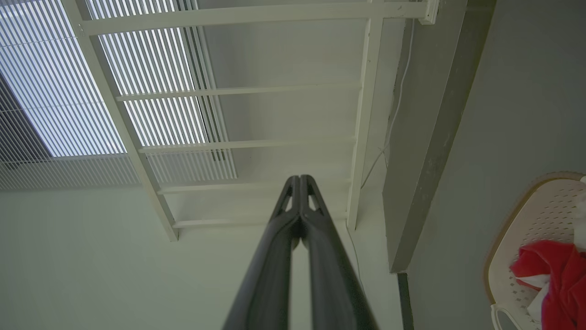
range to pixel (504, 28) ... 18 inches
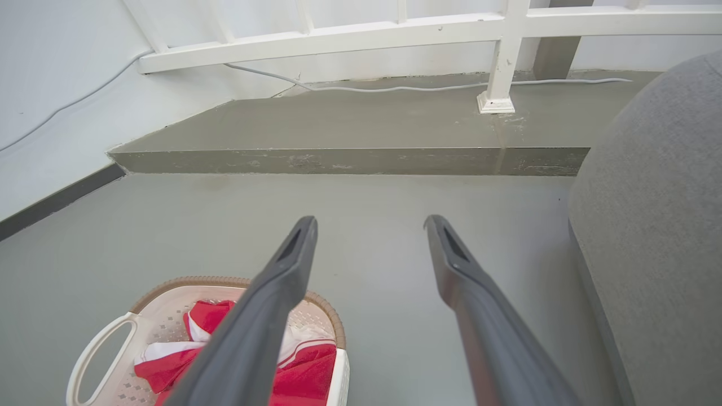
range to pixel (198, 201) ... 26 inches
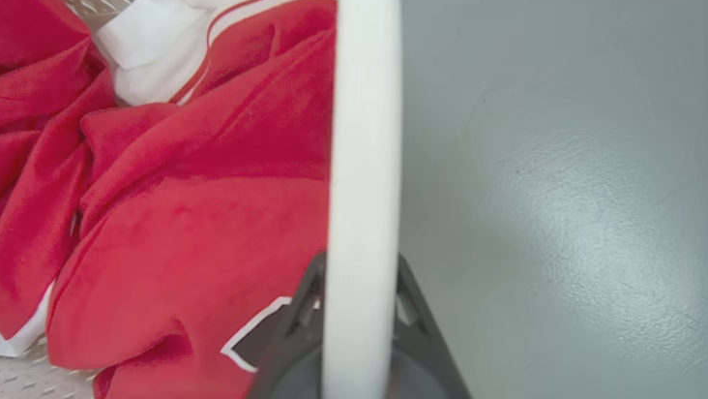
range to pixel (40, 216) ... 8 inches
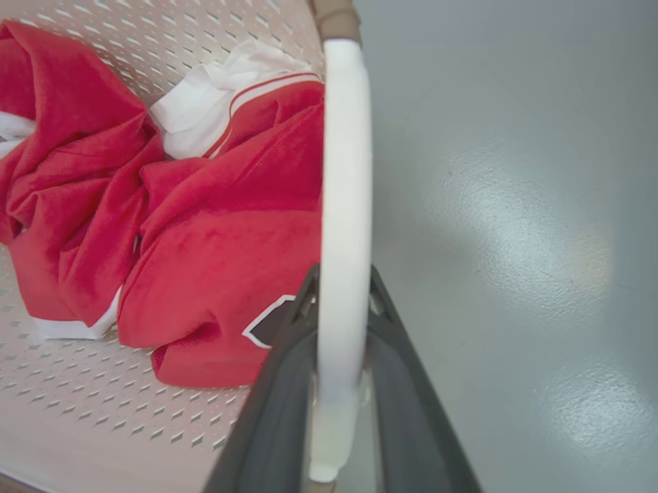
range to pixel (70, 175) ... 8 inches
